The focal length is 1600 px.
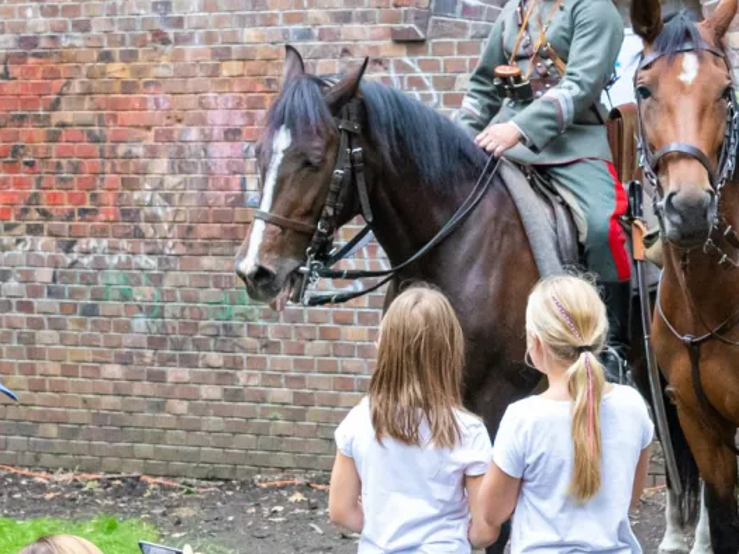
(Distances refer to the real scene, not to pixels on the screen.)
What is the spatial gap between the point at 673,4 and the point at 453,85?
51.2 inches

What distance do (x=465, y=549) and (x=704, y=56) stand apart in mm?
1765

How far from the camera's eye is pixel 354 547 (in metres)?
7.75

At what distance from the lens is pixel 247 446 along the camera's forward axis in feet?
30.8

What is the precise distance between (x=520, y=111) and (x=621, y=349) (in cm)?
102

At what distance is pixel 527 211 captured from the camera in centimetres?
580

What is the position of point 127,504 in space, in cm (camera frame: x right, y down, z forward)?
(-133, 125, 906)

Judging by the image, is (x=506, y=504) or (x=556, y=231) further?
(x=556, y=231)

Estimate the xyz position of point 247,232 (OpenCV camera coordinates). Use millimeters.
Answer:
(-696, -256, 9211)

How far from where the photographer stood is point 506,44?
6232 mm

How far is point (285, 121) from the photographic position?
5.29 m

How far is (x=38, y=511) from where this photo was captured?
29.6ft

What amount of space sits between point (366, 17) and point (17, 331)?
116 inches

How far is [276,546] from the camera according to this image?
797 centimetres

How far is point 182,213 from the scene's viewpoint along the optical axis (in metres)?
9.38

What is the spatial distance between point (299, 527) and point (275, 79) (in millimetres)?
2524

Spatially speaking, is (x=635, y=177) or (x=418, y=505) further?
(x=635, y=177)

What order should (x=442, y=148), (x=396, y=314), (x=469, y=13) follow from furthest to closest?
(x=469, y=13), (x=442, y=148), (x=396, y=314)

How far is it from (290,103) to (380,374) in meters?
1.55

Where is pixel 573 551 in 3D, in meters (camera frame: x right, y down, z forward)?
(0.50, 0.67, 3.96)

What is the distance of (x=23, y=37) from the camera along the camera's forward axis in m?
9.69

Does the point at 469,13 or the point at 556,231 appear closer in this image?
the point at 556,231

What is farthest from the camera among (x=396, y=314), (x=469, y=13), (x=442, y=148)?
(x=469, y=13)
